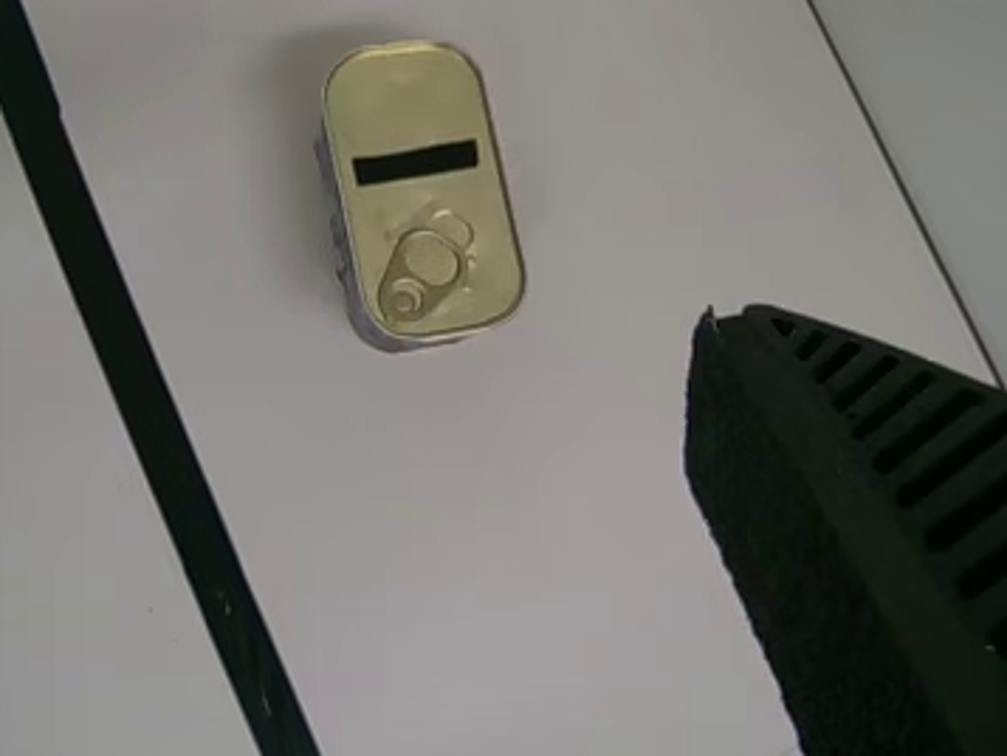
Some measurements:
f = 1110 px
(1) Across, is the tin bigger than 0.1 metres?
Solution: no
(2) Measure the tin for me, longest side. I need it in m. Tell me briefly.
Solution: It's 0.102 metres long.
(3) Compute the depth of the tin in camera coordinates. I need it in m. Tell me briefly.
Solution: 0.373 metres or so.
